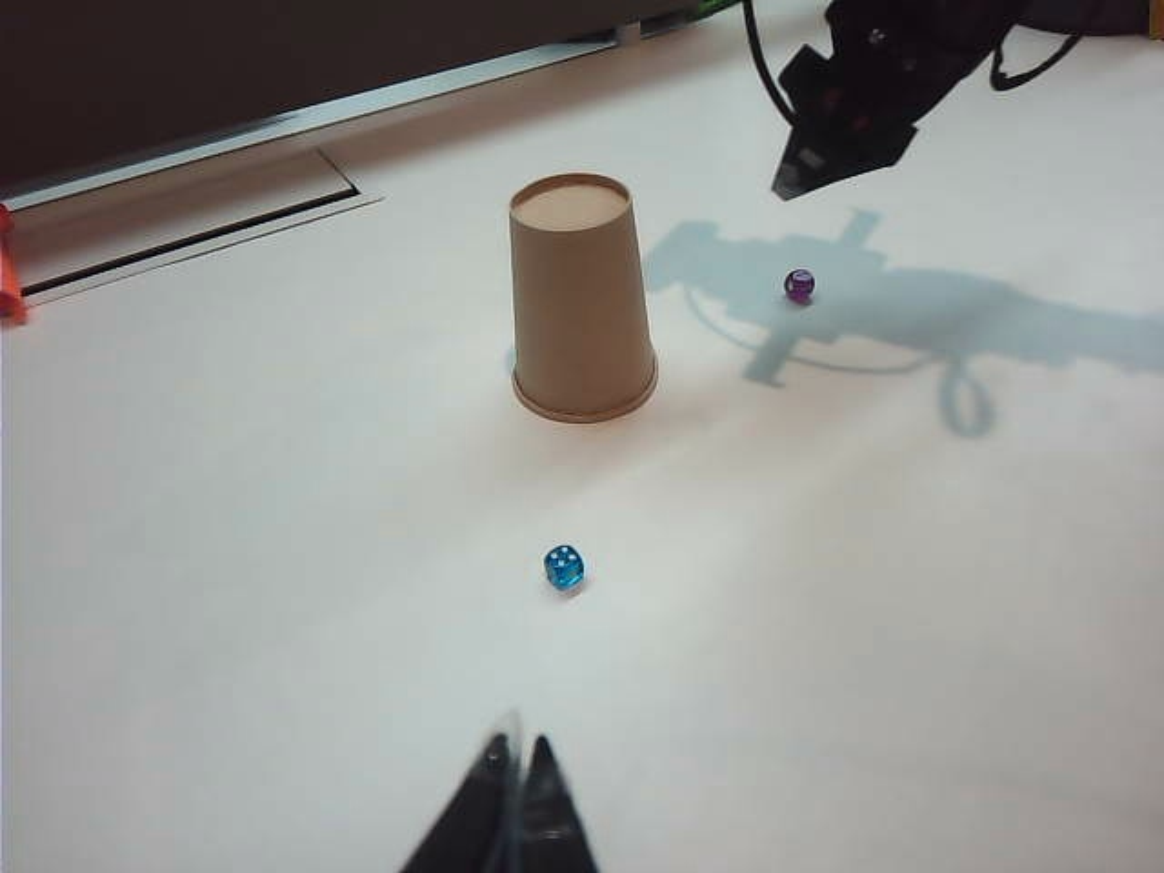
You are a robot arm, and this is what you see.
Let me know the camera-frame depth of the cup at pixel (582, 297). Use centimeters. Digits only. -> 34.9
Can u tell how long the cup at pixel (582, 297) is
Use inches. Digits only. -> 4.4
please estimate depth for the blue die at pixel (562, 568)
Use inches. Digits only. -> 12.2
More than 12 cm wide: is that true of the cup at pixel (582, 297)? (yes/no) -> No
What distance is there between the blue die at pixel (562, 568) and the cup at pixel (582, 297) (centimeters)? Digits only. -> 11.5
